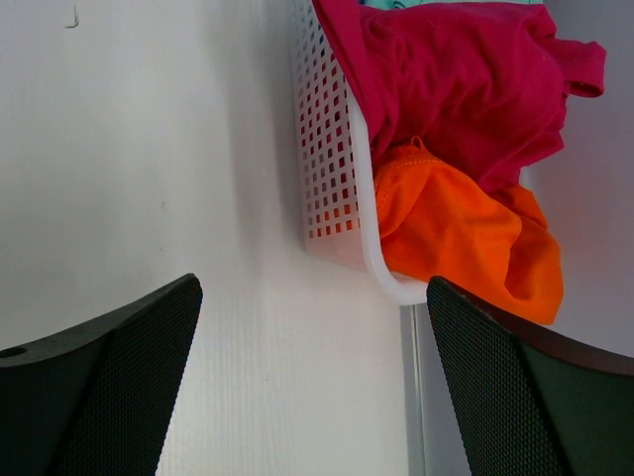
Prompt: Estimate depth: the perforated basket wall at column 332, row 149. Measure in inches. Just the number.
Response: 10.4

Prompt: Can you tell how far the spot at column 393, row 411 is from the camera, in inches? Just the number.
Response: 14.7

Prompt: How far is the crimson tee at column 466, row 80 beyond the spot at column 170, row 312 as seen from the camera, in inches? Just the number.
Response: 4.9

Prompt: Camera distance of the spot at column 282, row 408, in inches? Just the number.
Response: 11.5

